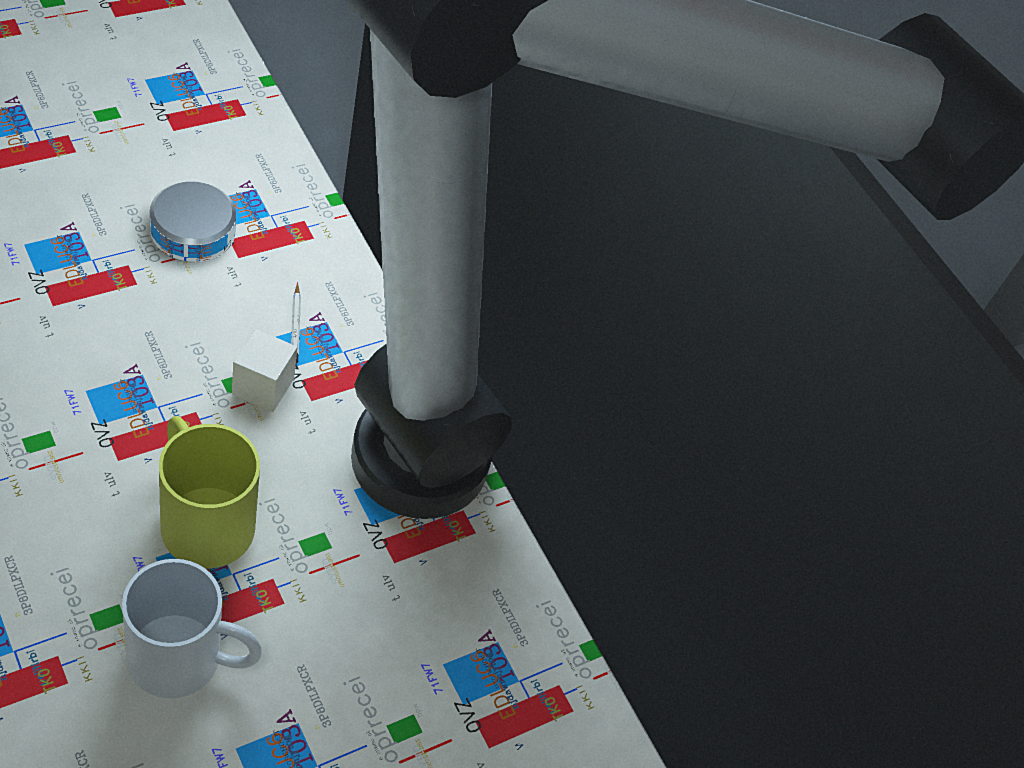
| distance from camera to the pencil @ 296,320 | 1.41 m. |
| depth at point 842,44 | 0.93 m. |
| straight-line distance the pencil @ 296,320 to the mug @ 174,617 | 0.34 m. |
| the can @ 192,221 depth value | 1.42 m. |
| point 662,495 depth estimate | 1.79 m. |
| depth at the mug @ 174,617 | 1.21 m. |
